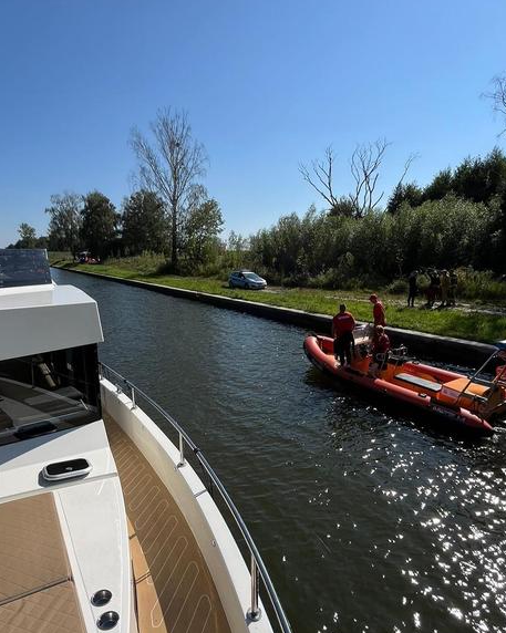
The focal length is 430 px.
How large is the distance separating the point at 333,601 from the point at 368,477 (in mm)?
2760

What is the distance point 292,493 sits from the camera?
6.81m

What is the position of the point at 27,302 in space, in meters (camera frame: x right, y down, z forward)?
(-2.24, -0.13, 4.17)

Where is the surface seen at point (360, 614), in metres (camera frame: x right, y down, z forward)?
(1.21, 3.36, 4.62)

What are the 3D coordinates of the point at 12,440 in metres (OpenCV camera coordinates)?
(-2.31, 1.20, 3.96)

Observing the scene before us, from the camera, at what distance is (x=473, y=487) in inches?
277

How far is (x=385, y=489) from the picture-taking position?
6.93 meters

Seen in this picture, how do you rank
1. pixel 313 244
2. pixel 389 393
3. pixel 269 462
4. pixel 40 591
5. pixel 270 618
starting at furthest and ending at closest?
pixel 313 244 → pixel 389 393 → pixel 269 462 → pixel 270 618 → pixel 40 591

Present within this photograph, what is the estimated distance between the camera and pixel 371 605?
473cm

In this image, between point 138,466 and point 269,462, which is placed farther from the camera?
point 269,462

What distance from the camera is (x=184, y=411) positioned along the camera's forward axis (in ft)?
33.7

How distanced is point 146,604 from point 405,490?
481cm

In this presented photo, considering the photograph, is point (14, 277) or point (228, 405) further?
point (228, 405)

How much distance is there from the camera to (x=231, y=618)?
10.4 feet

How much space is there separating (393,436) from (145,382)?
7.25 meters

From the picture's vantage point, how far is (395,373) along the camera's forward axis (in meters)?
11.2

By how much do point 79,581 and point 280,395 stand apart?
8683mm

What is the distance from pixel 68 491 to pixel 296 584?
10.4 feet

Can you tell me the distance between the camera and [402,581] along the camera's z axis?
5.07 meters

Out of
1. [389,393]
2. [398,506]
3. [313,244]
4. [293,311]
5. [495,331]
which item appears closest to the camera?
[398,506]

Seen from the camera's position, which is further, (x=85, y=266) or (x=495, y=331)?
(x=85, y=266)

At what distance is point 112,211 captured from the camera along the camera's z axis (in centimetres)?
7374

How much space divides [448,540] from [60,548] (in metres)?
5.27
